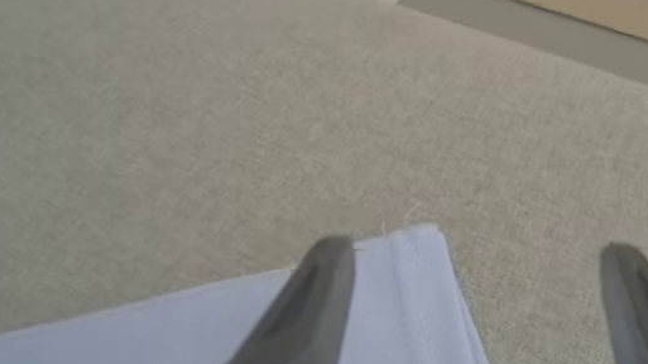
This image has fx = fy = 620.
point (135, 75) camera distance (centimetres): 28.4
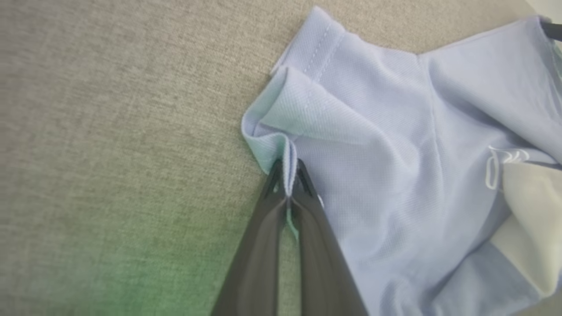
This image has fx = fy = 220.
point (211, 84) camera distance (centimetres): 9.3
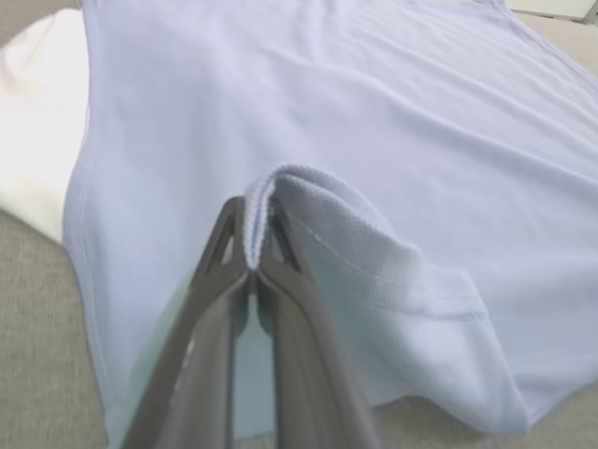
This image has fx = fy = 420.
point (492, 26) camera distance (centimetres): 45.2
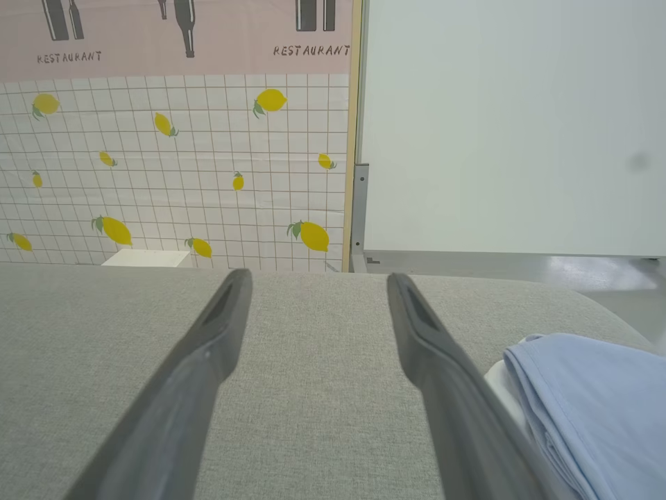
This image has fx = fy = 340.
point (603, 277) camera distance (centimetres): 122.1
